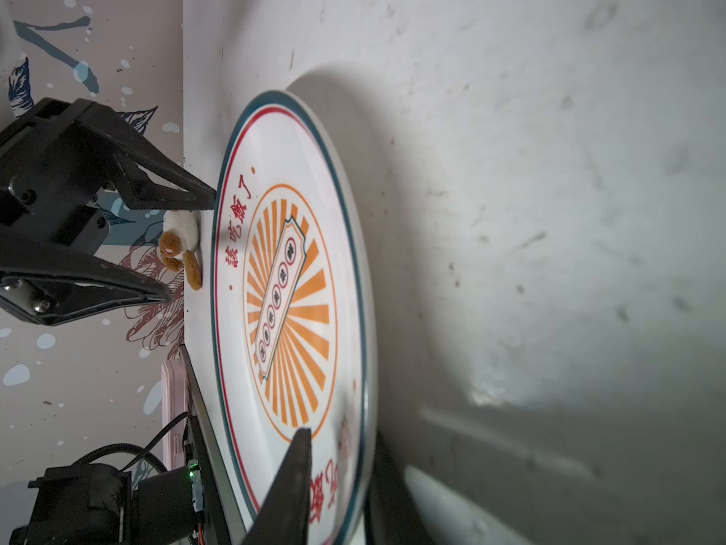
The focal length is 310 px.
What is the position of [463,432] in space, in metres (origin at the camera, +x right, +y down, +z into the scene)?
(0.022, 0.034, 0.071)

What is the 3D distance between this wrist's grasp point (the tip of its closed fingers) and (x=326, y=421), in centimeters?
1.0

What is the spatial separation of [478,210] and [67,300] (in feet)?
0.686

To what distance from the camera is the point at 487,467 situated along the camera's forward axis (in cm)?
6.7

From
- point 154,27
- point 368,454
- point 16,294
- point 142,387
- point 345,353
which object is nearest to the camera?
point 368,454

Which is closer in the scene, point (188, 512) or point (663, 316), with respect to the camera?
point (663, 316)

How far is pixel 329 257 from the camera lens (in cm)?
10.0

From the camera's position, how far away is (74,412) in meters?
0.495

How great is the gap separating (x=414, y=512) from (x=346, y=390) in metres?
0.034

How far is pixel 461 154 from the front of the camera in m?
0.065

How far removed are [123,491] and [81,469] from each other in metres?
0.045

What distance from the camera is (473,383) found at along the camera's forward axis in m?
0.068

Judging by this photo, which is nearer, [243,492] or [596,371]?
[596,371]

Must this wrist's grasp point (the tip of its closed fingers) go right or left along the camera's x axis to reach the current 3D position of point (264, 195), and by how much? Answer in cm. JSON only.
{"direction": "left", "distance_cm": 4.0}

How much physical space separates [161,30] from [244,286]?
1.845 ft

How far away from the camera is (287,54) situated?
13.9 centimetres

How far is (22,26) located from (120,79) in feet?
0.390

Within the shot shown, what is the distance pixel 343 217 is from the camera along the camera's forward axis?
0.071 metres

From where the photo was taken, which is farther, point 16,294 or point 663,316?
point 16,294

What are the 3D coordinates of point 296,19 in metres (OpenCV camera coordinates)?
(-0.029, -0.102, 0.128)

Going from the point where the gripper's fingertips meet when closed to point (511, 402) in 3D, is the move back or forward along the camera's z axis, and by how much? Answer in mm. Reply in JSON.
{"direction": "back", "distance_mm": 33}

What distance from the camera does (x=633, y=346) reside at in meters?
0.048

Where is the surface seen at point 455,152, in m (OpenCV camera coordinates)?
(0.019, -0.024, 0.066)

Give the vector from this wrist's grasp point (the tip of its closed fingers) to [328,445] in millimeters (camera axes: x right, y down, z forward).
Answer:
(-2, 4, 6)

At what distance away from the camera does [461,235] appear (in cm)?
6.6

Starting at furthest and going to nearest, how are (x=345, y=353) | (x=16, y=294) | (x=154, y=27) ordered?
(x=154, y=27) → (x=16, y=294) → (x=345, y=353)

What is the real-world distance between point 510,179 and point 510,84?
0.052 ft
